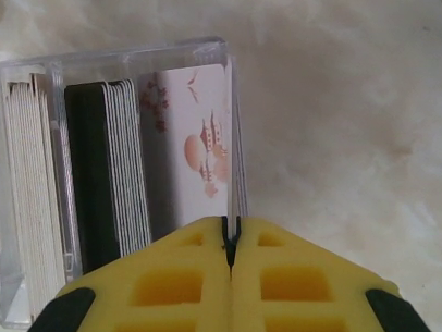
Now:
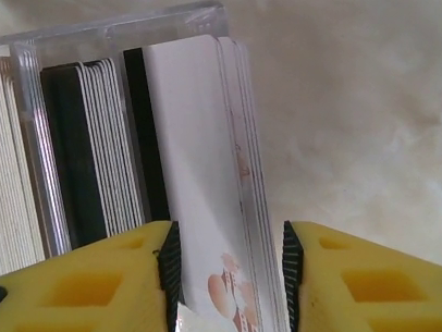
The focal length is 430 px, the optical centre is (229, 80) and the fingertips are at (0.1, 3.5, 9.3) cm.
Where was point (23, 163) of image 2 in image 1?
[50, 168]
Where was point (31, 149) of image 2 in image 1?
[55, 155]
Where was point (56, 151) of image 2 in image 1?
[72, 158]
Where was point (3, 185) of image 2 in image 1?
[33, 187]
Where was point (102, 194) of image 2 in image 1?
[117, 197]
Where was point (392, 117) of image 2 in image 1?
[370, 145]
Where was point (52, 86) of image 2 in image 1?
[75, 101]
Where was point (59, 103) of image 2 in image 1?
[80, 116]
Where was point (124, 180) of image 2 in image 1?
[136, 185]
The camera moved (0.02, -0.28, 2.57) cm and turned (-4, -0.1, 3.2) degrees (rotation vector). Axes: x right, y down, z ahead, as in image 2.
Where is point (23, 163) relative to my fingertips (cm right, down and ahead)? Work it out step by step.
Match in image 1: (50, 168)
Lens distortion: small
Without the rotation = (50, 168) rotated by (4, 0.1, -3.2) degrees = (57, 147)
Shift in x = 57 - 23 = 34 px
Pixels from centre = 57 - 229 = -172 px
Depth = (focal length * move right - pixels from centre * move ahead) / shift = (430 * 0.02 - (-172) * 2.57) / 34 = (8.6 - (-442.04)) / 34 = 450.64 / 34 = 13.3 cm
Right of the camera = (x - centre x) * depth / focal length = (23 - 229) * 13.3 / 430 = -6.4 cm
Down from the camera = (y - centre y) * depth / focal length = (163 - 80) * 13.3 / 430 = 2.6 cm
From the fingertips = (right, down, depth) - fingertips = (-6.4, 2.6, 13.3) - (0.1, 3.5, 9.3) = (-6.5, -0.9, 4.0) cm
Would the fingertips close on that exact spot? no
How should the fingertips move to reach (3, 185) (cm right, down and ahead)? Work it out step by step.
Match in image 1: (33, 187)
Lens distortion: small
Without the rotation = (33, 187) rotated by (4, 0.1, -3.2) degrees = (42, 166)
Shift in x = 42 - 3 = 39 px
Pixels from centre = 42 - 229 = -187 px
Depth = (focal length * move right - pixels from centre * move ahead) / shift = (430 * 0.02 - (-187) * 2.57) / 39 = (8.6 - (-480.59)) / 39 = 489.19 / 39 = 12.5 cm
Right of the camera = (x - centre x) * depth / focal length = (3 - 229) * 12.5 / 430 = -6.6 cm
Down from the camera = (y - centre y) * depth / focal length = (185 - 80) * 12.5 / 430 = 3.1 cm
From the fingertips = (right, down, depth) - fingertips = (-6.6, 3.1, 12.5) - (0.1, 3.5, 9.3) = (-6.7, -0.4, 3.2) cm
Would the fingertips close on that exact spot? no
